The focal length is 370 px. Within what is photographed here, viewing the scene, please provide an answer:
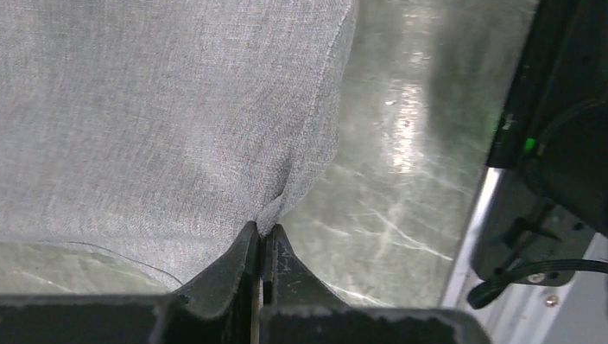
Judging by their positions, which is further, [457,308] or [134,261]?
[134,261]

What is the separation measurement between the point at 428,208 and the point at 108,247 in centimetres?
21.8

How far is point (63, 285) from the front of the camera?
26.9 centimetres

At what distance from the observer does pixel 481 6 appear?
0.671ft

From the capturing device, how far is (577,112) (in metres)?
0.205

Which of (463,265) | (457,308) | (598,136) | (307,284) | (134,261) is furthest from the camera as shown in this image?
(463,265)

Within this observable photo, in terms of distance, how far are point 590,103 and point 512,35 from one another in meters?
0.054

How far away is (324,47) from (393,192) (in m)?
0.103

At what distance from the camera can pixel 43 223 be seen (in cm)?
23.2

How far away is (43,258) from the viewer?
0.258m

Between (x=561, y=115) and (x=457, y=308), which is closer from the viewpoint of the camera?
(x=457, y=308)

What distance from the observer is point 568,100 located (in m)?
0.212

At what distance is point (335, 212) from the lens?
9.94 inches

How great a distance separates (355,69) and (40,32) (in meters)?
0.178

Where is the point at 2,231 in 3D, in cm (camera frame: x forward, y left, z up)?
(23.6, 20.3, -4.0)

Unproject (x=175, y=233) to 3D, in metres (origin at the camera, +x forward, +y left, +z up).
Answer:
(0.229, 0.080, -0.039)

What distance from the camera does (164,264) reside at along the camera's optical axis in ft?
0.814

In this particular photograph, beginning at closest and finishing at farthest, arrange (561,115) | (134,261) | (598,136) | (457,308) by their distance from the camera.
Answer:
(457,308) < (598,136) < (561,115) < (134,261)

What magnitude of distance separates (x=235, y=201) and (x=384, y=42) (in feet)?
0.406

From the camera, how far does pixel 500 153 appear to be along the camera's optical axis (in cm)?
23.7

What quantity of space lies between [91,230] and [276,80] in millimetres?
153

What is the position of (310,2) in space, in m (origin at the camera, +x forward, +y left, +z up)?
(0.198, -0.003, 0.089)

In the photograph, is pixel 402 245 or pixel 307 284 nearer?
pixel 307 284
